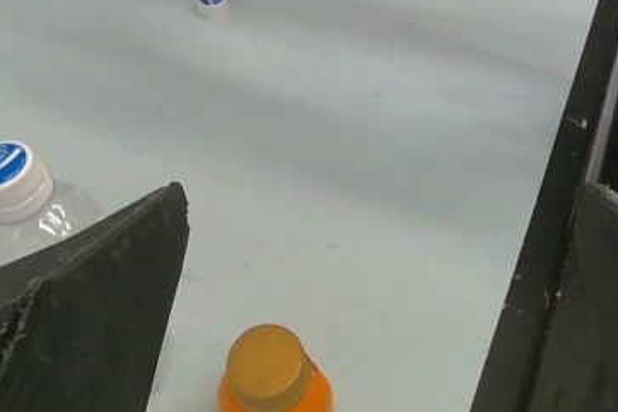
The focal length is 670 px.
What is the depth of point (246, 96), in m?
0.61
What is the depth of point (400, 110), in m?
0.60
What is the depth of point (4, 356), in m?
0.08
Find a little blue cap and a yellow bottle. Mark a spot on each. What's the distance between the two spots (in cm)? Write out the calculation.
Little blue cap: at (7, 178), depth: about 28.3 cm
Yellow bottle: at (275, 404), depth: about 32.5 cm
Gap in the image plane: about 15.7 cm
Depth gap = 32.5 - 28.3 = 4.2 cm
Straight-line distance = sqrt(gap in the image plane^2 + depth gap^2) = sqrt(15.7^2 + 4.2^2) = 16.3 cm
